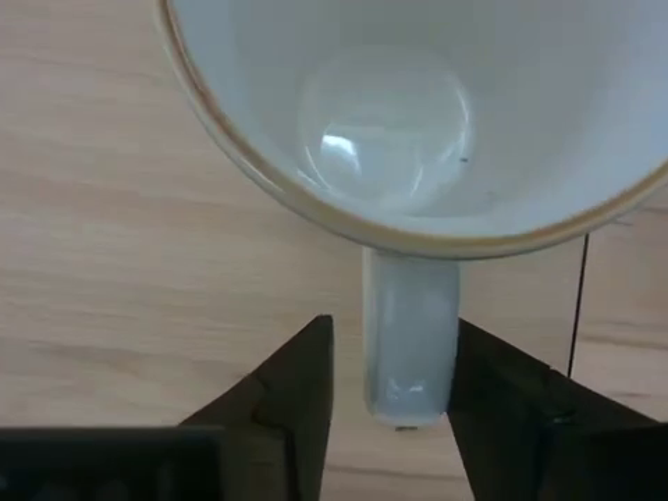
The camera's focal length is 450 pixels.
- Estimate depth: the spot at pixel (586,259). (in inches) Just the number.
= 9.0
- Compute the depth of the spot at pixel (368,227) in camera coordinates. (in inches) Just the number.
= 2.6
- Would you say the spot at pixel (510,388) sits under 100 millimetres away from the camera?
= Yes.
